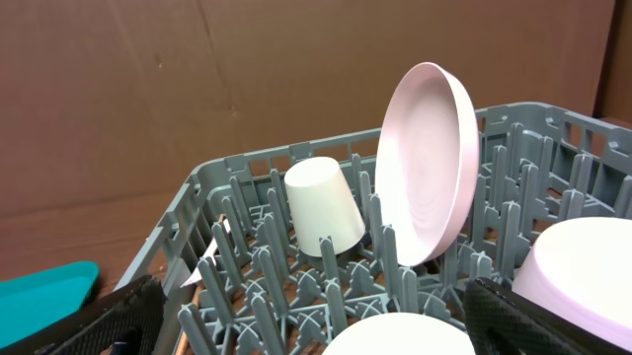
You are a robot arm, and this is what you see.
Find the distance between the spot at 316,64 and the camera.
From the lens, the spot at 316,64 is about 55.6 centimetres away.
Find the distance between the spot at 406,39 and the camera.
From the lens, the spot at 406,39 is about 54.3 centimetres away.
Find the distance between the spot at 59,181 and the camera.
From the lens, the spot at 59,181 is about 64.5 centimetres away.
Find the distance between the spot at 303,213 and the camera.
From the lens, the spot at 303,213 is about 31.8 centimetres away.
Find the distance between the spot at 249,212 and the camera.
From the lens, the spot at 249,212 is about 44.5 centimetres away.
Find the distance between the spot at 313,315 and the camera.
From the lens, the spot at 313,315 is about 27.9 centimetres away.
